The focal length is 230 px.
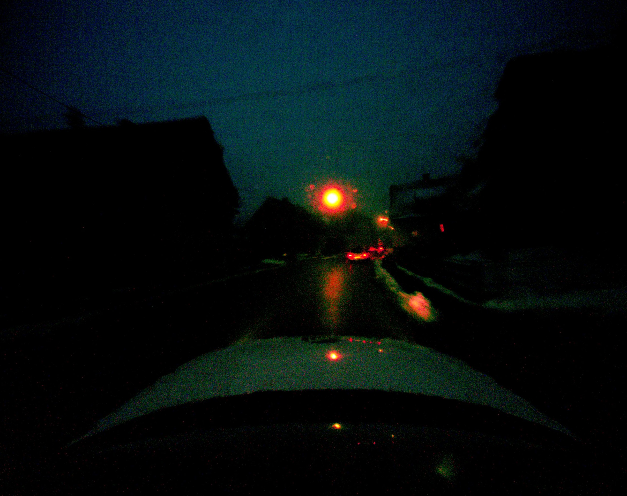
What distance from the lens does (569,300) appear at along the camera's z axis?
15.9 feet

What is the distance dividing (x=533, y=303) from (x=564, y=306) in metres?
0.58

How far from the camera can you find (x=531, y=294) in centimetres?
500

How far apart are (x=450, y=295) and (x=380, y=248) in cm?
2671

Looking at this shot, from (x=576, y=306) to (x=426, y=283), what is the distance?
4.07 m

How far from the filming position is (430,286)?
26.1 ft

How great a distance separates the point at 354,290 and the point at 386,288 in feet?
3.58

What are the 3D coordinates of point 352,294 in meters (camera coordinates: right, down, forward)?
(1.12, 1.53, 7.56)

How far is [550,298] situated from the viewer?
16.1 feet

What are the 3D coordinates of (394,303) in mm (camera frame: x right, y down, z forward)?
(2003, 1470, 6118)

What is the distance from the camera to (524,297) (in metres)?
4.96

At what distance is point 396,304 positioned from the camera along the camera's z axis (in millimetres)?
5874

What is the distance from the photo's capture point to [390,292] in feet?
23.8

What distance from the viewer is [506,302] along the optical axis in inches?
198

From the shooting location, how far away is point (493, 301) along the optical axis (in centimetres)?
514

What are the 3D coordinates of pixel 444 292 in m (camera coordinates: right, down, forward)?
(3.75, 1.35, 6.94)
